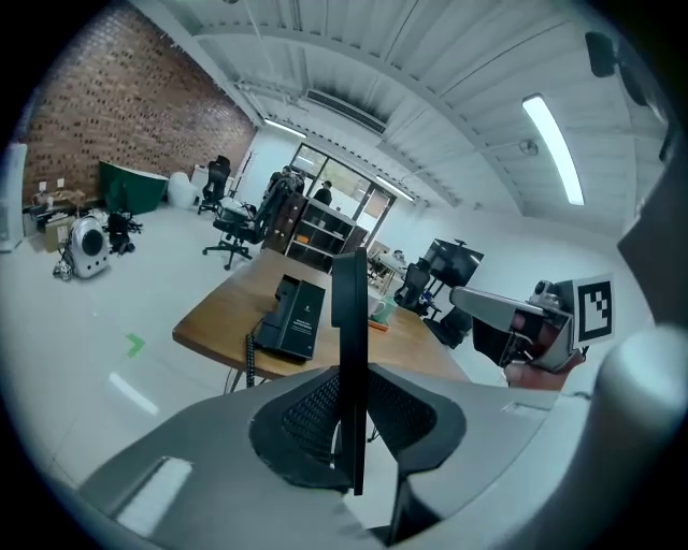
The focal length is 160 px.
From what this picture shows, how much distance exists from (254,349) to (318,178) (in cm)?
494.5

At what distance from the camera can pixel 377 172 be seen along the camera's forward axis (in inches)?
157.27

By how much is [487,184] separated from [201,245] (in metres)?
4.163

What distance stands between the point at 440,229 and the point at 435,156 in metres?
1.686

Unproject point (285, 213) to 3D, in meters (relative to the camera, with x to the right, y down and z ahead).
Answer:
(-0.727, -0.764, 1.792)

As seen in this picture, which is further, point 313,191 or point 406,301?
point 313,191

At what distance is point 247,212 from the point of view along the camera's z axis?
1499 mm

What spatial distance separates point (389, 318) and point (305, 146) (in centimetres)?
512.9

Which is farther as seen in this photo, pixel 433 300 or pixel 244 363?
pixel 433 300

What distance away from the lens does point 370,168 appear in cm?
393.8

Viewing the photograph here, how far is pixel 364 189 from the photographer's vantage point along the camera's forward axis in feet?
14.581

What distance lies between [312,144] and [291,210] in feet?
11.574

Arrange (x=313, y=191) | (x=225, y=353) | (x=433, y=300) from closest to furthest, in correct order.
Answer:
1. (x=225, y=353)
2. (x=433, y=300)
3. (x=313, y=191)

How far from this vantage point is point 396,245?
470.7cm

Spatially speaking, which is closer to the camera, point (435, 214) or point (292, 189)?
point (292, 189)

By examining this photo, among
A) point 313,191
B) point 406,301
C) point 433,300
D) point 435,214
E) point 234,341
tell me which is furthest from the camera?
point 313,191

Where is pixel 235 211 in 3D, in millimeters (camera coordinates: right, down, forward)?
(-1085, -652, 1351)

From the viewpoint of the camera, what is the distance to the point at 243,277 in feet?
1.400

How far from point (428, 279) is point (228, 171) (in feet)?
11.870

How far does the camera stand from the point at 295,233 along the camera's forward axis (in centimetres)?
194.2

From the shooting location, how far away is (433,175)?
2.761 meters

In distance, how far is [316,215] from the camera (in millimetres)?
1998

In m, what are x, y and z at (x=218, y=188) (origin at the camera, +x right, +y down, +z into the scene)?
(-2.203, -1.535, 2.167)
